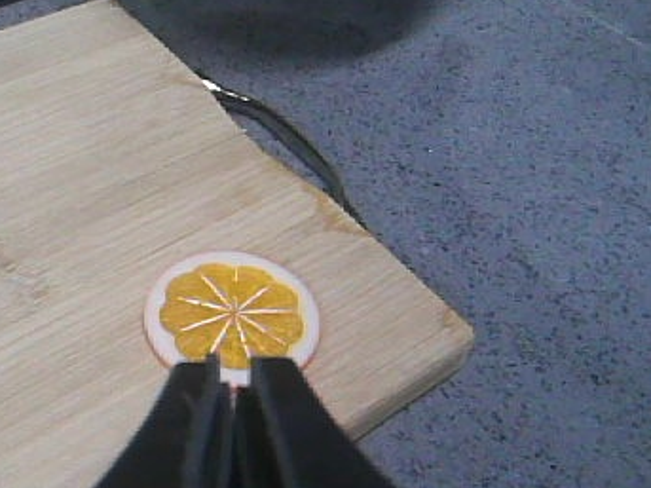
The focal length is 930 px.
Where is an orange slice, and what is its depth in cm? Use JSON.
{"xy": [228, 304], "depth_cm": 30.9}
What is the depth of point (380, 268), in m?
0.328
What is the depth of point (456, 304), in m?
0.338
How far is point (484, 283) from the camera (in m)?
0.346
